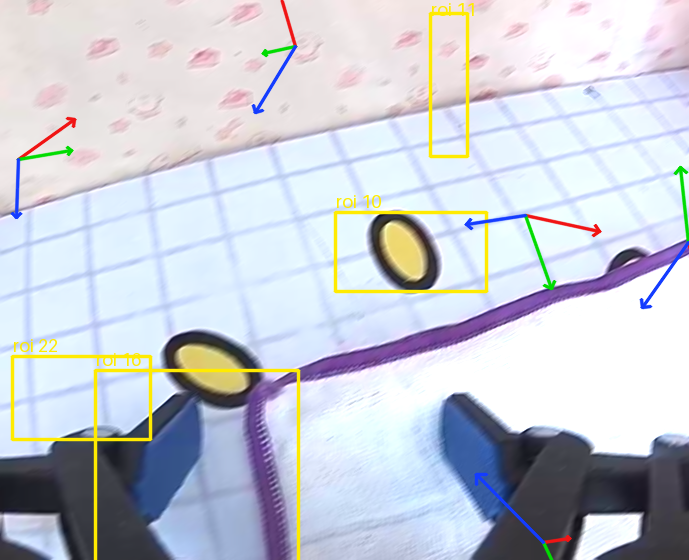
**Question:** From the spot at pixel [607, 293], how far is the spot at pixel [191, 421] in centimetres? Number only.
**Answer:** 13.8

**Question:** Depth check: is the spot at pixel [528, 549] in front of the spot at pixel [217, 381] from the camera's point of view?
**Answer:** yes

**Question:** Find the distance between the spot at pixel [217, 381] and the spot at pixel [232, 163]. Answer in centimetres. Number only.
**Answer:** 8.8

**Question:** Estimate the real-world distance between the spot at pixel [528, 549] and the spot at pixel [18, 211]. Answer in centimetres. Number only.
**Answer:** 21.4

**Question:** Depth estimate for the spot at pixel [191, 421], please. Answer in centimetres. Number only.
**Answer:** 13.5

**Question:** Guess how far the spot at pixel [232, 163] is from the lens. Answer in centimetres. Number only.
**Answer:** 21.9

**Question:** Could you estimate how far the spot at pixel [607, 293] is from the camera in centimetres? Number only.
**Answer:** 18.7

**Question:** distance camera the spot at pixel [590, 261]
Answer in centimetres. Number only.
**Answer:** 19.5

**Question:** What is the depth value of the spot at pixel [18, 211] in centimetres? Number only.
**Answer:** 20.7

